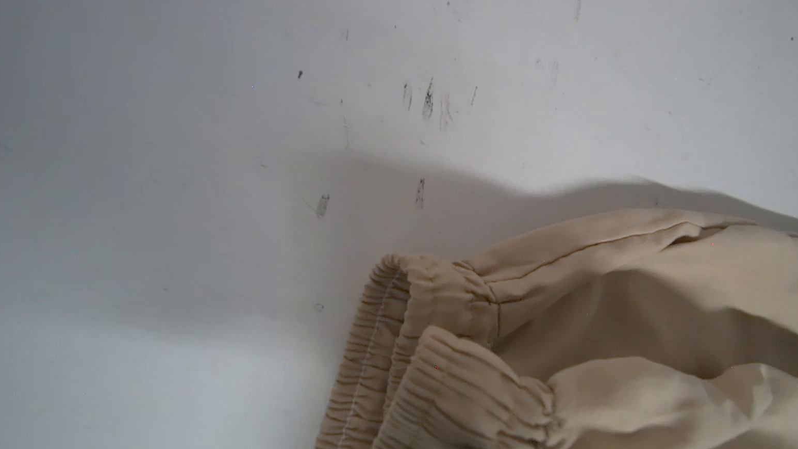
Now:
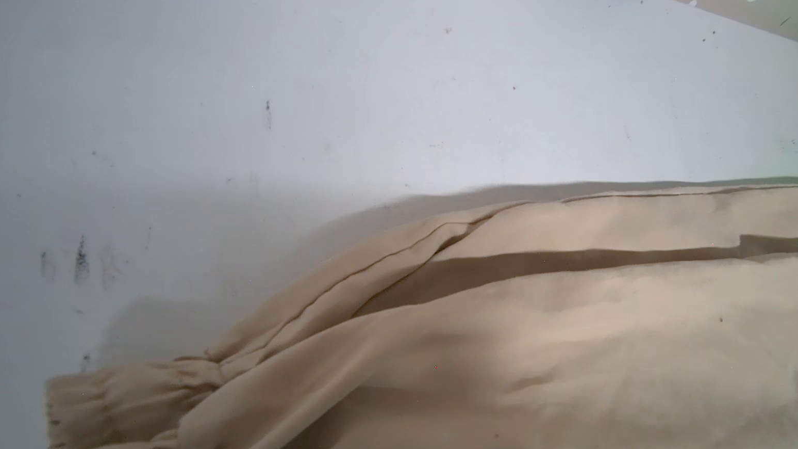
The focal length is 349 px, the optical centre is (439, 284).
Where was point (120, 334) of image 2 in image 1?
[444, 171]
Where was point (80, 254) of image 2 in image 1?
[428, 94]
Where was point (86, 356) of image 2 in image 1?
[422, 180]
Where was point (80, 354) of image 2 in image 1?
[418, 177]
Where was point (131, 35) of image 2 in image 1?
out of view
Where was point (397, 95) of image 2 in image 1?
[685, 18]
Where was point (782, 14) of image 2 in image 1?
out of view
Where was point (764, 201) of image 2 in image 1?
out of view
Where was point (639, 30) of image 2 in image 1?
out of view
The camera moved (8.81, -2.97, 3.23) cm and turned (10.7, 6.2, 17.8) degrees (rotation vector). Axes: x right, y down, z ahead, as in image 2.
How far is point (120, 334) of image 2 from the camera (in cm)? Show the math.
Same point in image 1: (444, 171)
Lens distortion: small
Without the rotation = (444, 171) rotated by (-10.7, -6.2, -17.8) degrees = (383, 247)
Shift in x = 383 − 120 = 263 px
Pixels from centre = 383 − 439 = -56 px
Depth = (focal length × move right − pixels from centre × move ahead) ÷ shift = (349 × 8.81 − (-56) × 3.23) ÷ 263 = (3074.69 − (-180.88)) ÷ 263 = 3255.57 ÷ 263 = 12.4 cm
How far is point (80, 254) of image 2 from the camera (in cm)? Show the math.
Same point in image 1: (428, 94)
Lens distortion: small, but non-square pixels can throw off triangulation
Depth ≈ 12.3 cm
